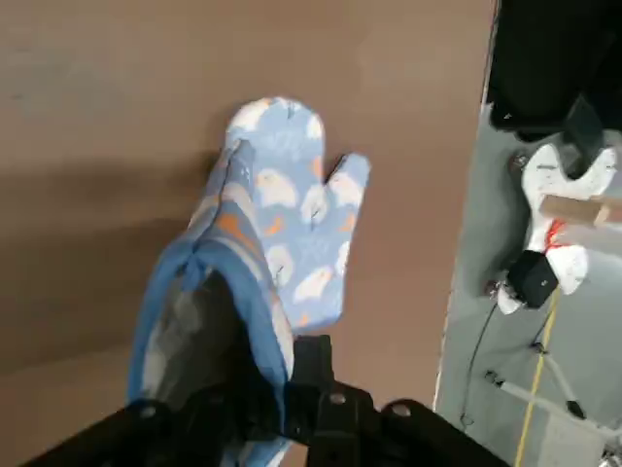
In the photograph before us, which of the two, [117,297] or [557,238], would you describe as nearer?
[117,297]

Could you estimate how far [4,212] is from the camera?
291 mm

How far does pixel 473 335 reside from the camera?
80.53 inches

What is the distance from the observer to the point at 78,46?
286 millimetres

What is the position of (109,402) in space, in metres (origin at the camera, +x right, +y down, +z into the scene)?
(-0.205, 0.165, 0.374)

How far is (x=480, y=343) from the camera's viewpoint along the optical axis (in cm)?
210.5

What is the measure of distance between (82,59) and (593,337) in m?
3.65

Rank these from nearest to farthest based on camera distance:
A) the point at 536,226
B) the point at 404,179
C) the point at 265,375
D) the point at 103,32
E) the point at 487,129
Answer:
1. the point at 265,375
2. the point at 103,32
3. the point at 404,179
4. the point at 487,129
5. the point at 536,226

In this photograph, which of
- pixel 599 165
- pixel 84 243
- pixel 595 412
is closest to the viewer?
pixel 84 243

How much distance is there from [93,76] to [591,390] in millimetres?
4136

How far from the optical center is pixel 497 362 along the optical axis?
2.26 metres

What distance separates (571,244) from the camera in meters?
1.93

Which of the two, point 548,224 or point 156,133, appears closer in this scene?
point 156,133

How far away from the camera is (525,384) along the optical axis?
2.54 m

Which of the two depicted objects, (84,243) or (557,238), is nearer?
(84,243)

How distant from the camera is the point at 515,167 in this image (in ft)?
5.79

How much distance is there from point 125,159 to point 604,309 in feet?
11.71

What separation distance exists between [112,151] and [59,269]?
4.36 inches

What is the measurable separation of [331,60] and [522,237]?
197.5cm

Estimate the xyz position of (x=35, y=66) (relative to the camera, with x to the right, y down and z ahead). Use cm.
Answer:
(-20.7, -12.7, 27.7)

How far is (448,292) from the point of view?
1.964ft

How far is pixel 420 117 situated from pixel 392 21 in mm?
116

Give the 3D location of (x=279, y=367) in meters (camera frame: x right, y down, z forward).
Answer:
(-0.010, 0.039, 0.114)
